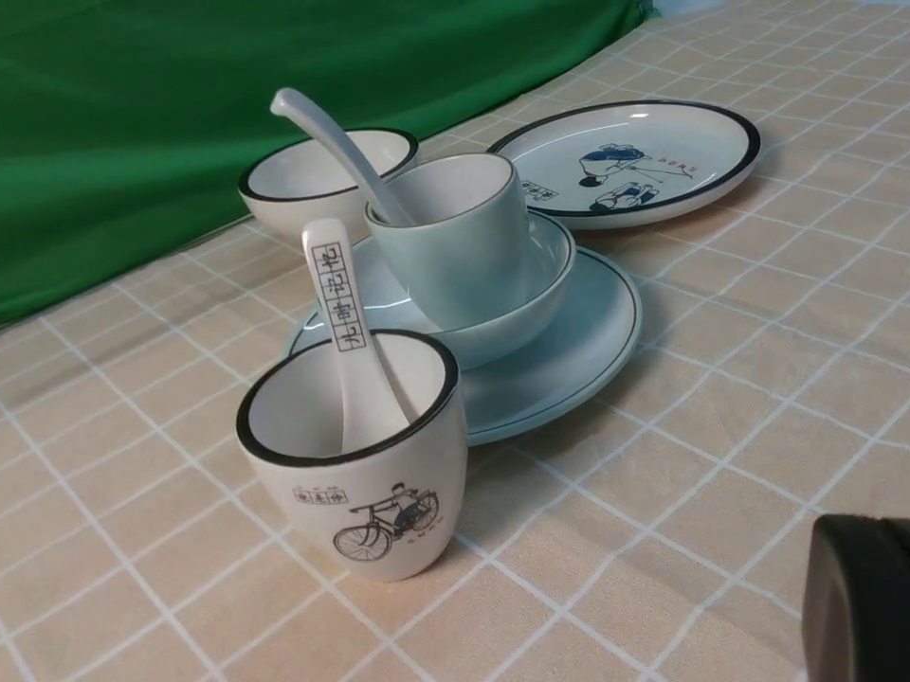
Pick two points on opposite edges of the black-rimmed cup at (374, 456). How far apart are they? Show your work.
Physical span ≈ 6.9 cm
Edge pixels: (257, 471), (465, 445)
Span in pixels = √((465 − 257)² + (471 − 445)²) = 210 px
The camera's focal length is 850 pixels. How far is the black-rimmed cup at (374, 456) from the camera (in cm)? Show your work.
Depth = focal length × physical span / span in pixels = 850 × 6.9 / 210 = 27.9 cm
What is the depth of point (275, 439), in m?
0.297
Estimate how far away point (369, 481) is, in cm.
27.2
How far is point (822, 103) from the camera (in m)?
0.656
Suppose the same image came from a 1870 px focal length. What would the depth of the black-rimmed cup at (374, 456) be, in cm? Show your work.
Depth = focal length × physical span / span in pixels = 1870 × 6.9 / 210 = 61.4 cm
